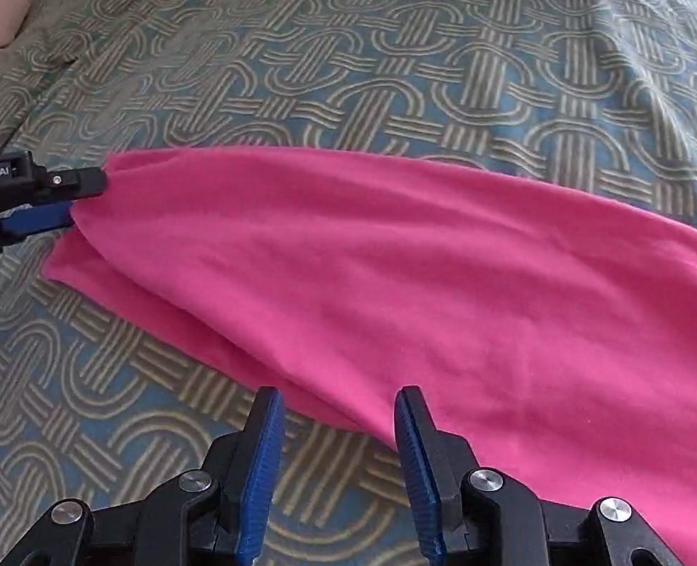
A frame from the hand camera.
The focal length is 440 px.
### From this vantage point, how far off is the point at (x=683, y=348)? Answer in a sentence.
From the lens, the point at (x=683, y=348) is about 14.5 cm away.

### Compare the depth of the pants located at (x=480, y=312) and the bedspread located at (x=338, y=36). Which is farther? Answer in a sentence.
Comparing how far the pants located at (x=480, y=312) and the bedspread located at (x=338, y=36) are from the camera, the farther is the bedspread.

### Which is farther from the spot the photo was taken from, the point at (x=195, y=220) or the point at (x=356, y=404)? Answer in a sentence.
Of the point at (x=195, y=220) and the point at (x=356, y=404), the camera is farther from the point at (x=195, y=220).

